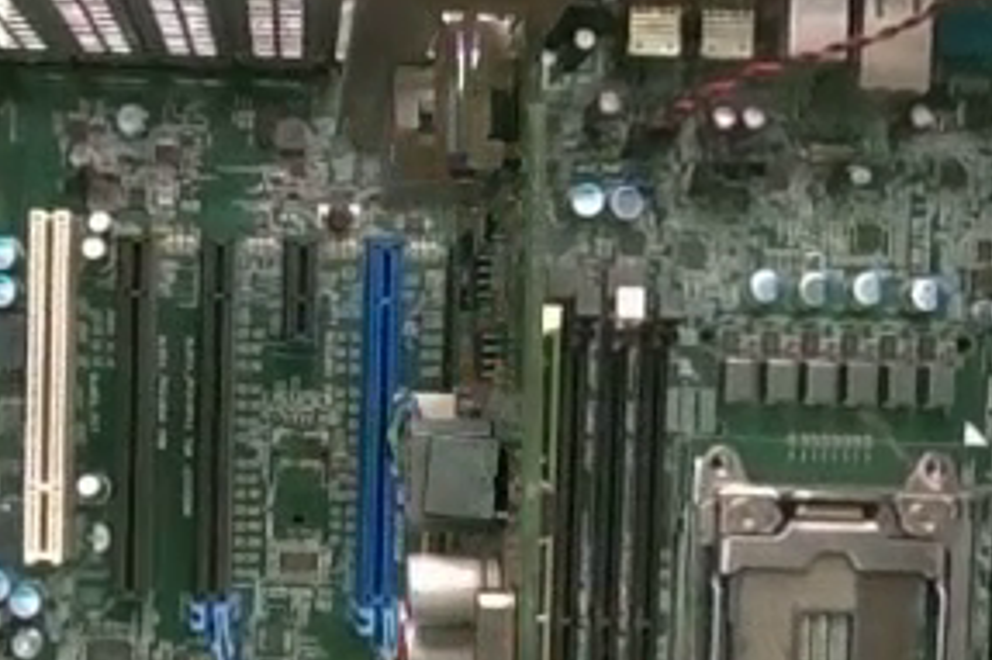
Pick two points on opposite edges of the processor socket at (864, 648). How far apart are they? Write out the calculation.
Physical size ≈ 7.6 cm
Endpoints: (680, 645), (966, 650)
Size in the image = √((966 - 680)² + (650 - 645)²) = 286 px
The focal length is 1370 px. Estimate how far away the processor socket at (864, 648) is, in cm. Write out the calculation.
Distance from the camera = focal length · physical size / size in the image = 1370 · 7.6 / 286 = 36.4 cm
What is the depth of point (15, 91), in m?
0.338
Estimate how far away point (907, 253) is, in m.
0.346
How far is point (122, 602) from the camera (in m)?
0.341
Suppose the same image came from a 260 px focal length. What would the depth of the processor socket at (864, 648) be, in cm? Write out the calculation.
Distance from the camera = focal length · physical size / size in the image = 260 · 7.6 / 286 = 6.9 cm
